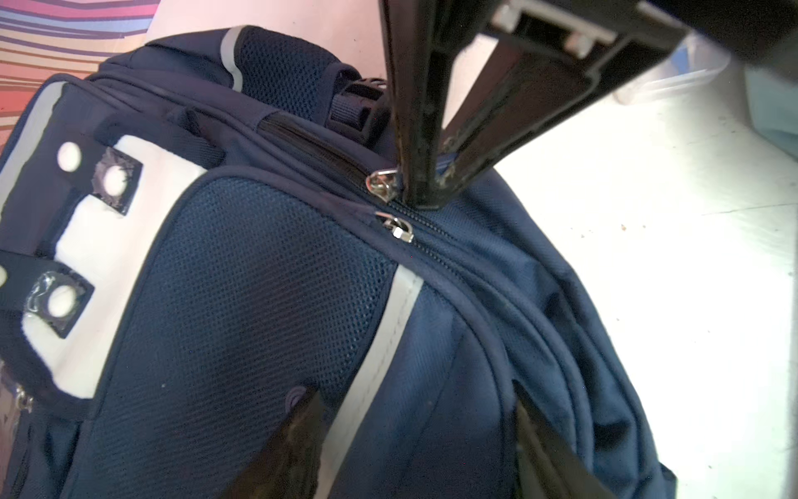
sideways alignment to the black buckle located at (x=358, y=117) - left by 0.8 in
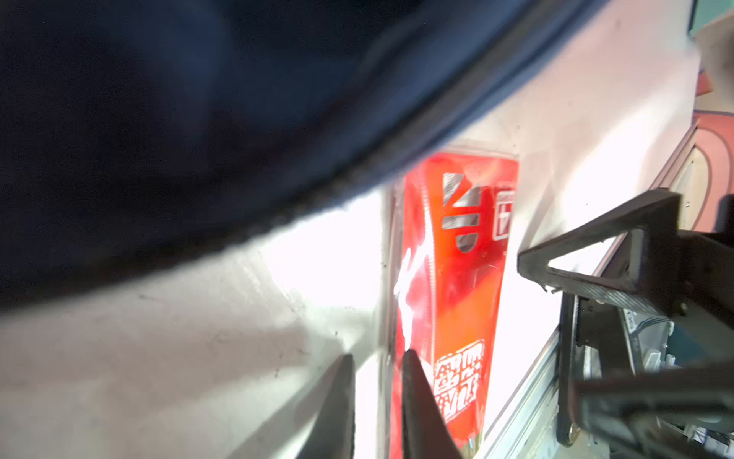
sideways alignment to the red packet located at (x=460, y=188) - right by 1.5 in
